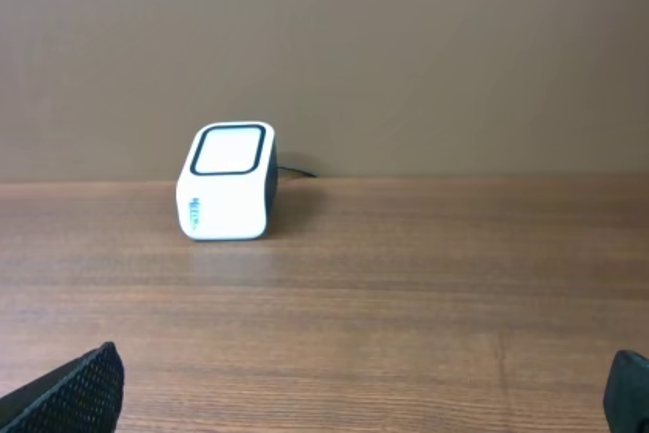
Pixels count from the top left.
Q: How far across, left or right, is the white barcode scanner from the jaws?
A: 14 cm to the left
